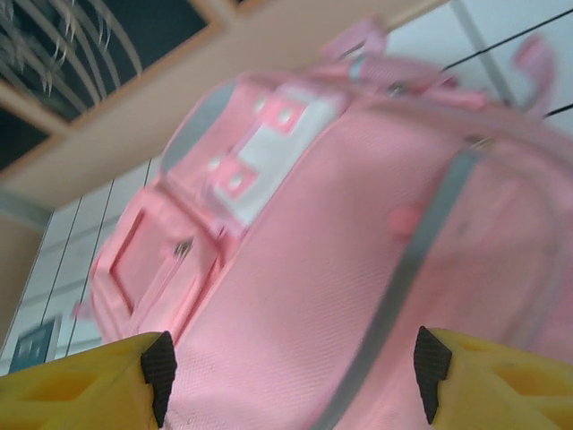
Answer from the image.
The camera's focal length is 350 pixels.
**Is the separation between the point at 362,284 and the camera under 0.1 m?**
No

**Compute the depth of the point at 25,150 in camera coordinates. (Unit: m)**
0.615

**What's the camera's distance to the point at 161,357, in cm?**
8.6

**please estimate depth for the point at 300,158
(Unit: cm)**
24.2

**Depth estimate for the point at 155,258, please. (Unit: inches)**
11.7

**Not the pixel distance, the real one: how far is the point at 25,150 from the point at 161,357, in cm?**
69.8

